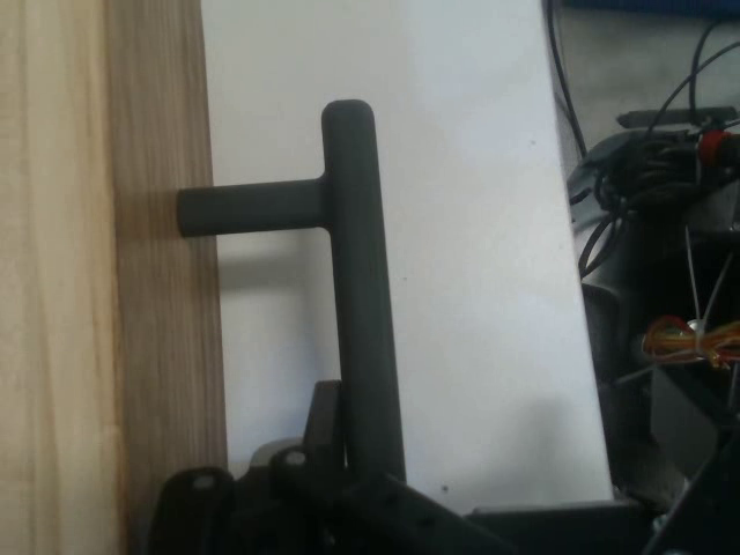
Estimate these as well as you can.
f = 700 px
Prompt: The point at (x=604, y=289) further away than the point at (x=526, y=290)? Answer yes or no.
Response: Yes

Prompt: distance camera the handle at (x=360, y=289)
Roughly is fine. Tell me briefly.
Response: Maybe 0.17 m.

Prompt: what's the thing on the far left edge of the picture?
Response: it's a light-coloured surface with a wood grain look.

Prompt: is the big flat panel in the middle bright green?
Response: no, the big flat panel is white.

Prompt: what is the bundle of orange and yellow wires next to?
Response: it's next to the white panel, off to its right among some dark clutter.

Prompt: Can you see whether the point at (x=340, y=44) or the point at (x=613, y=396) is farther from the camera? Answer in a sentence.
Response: The point at (x=613, y=396) is the more distant one.

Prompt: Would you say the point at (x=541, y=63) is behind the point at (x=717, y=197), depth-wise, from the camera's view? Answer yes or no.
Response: No

